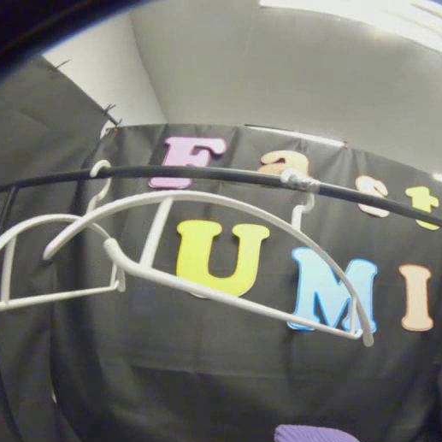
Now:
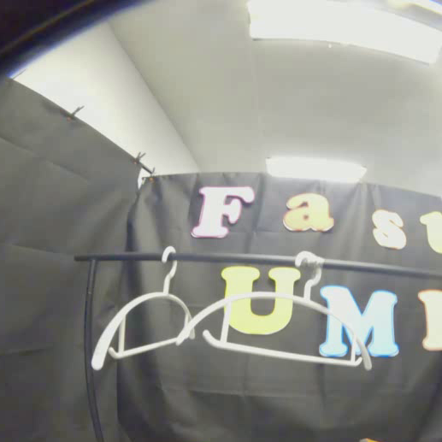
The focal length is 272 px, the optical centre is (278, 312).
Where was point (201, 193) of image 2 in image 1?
[167, 143]
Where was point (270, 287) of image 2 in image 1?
[233, 244]
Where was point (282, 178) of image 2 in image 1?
[259, 133]
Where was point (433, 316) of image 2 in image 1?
[414, 293]
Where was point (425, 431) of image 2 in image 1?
[397, 420]
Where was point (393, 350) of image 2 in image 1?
[370, 328]
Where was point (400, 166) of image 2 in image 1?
[382, 145]
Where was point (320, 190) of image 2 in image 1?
[300, 149]
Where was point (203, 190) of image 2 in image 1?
[170, 140]
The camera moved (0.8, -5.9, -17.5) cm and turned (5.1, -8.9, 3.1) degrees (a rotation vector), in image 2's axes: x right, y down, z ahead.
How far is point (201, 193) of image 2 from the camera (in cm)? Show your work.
Match in image 1: (167, 143)
Lens distortion: too large to triangulate
Estimated depth ~ 127.4 cm
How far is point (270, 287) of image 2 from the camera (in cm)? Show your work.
Match in image 1: (233, 244)
Lens distortion: too large to triangulate
Estimated depth ~ 119.0 cm
